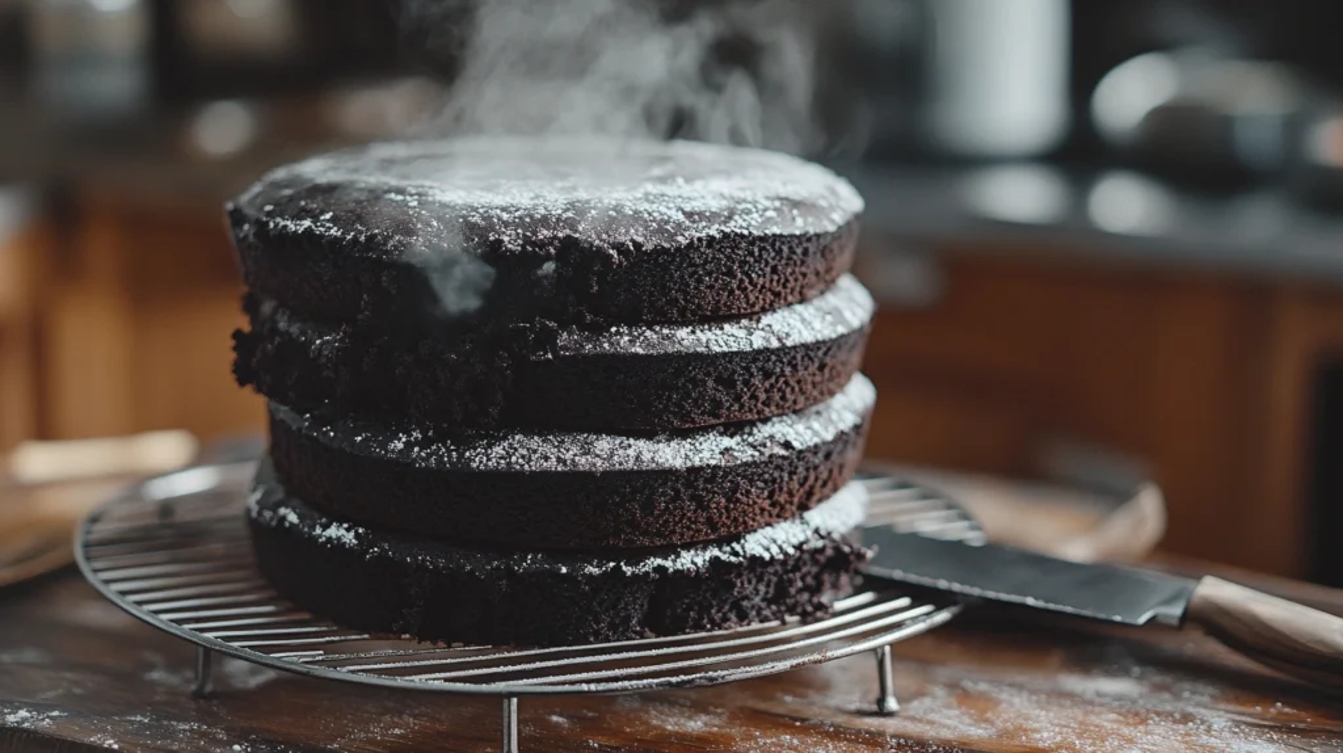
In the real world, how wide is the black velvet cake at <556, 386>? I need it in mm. 205mm.
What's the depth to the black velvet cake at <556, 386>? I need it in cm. 66.0cm.
